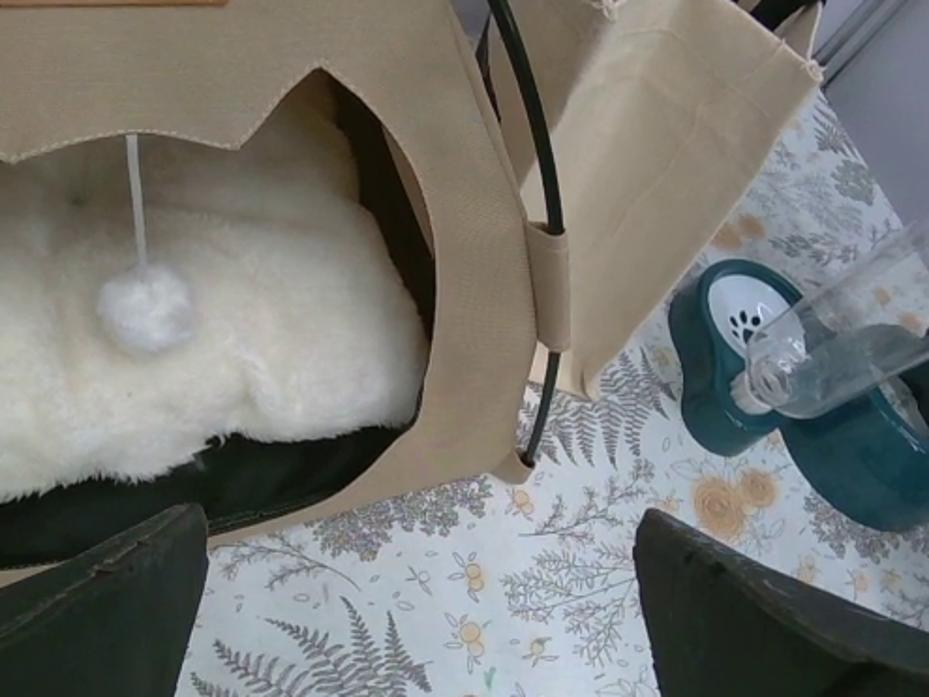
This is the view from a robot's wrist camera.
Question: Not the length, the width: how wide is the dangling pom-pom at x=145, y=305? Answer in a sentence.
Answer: The estimated width of the dangling pom-pom at x=145, y=305 is 3.6 cm.

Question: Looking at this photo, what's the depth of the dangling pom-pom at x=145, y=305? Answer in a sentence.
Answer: The dangling pom-pom at x=145, y=305 lies at roughly 30.0 cm from the camera.

